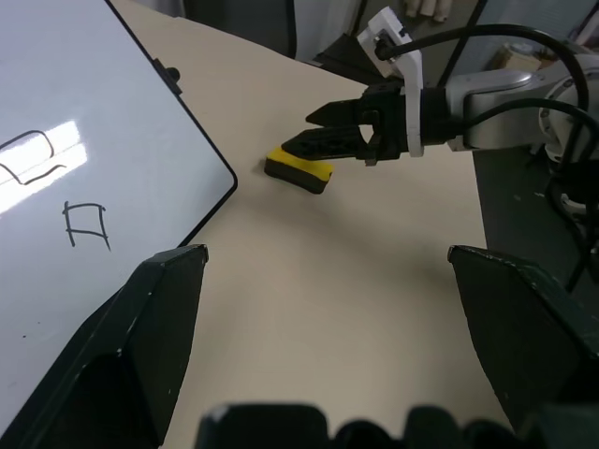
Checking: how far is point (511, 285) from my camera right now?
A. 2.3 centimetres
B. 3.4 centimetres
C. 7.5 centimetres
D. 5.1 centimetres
C. 7.5 centimetres
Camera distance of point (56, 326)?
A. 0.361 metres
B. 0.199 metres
B. 0.199 metres
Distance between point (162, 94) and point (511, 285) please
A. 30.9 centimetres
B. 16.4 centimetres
A. 30.9 centimetres
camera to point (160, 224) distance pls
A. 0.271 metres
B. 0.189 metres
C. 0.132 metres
A. 0.271 metres
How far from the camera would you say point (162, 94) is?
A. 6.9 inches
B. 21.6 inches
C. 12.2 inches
C. 12.2 inches
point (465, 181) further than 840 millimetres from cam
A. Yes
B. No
B. No
